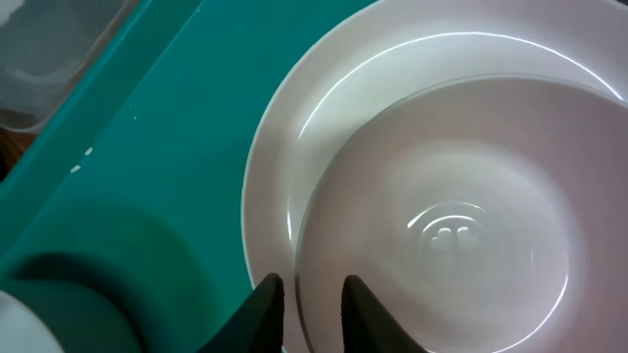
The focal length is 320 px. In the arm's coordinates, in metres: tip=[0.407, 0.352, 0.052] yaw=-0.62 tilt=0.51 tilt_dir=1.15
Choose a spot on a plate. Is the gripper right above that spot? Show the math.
Plate: at (270, 168)
Going straight down, the gripper lands at: (320, 266)
Offset right in the picture: about -0.023 m
Offset up in the picture: about 0.040 m
Picture right, in the arm's axes = (cos(yaw), sin(yaw)) = (cos(-0.62), sin(-0.62)) = (0.814, -0.581)
Picture up, in the arm's axes = (-sin(yaw), cos(yaw)) = (0.581, 0.814)
Move = offset right * picture right + offset up * picture up = -0.023 * (0.814, -0.581) + 0.040 * (0.581, 0.814) = (0.005, 0.046) m
Target = tip + move = (0.407, 0.352) + (0.005, 0.046) = (0.412, 0.398) m
Distance to move = sqrt(0.005^2 + 0.046^2) = 0.046 m
Lined up (within 0.02 m)? 0.046 >= 0.02, so no
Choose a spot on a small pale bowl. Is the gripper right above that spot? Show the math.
Small pale bowl: at (443, 226)
Going straight down, the gripper lands at: (320, 266)
Offset right in the picture: about 0.050 m
Offset up in the picture: about 0.016 m
Picture right, in the arm's axes = (cos(yaw), sin(yaw)) = (cos(-0.62), sin(-0.62)) = (0.814, -0.581)
Picture up, in the arm's axes = (-sin(yaw), cos(yaw)) = (0.581, 0.814)
Move = offset right * picture right + offset up * picture up = 0.050 * (0.814, -0.581) + 0.016 * (0.581, 0.814) = (0.050, -0.016) m
Target = tip + move = (0.407, 0.352) + (0.050, -0.016) = (0.457, 0.336) m
Distance to move = sqrt(0.050^2 + (-0.016)^2) = 0.052 m
Lined up (within 0.02 m)? 0.052 >= 0.02, so no
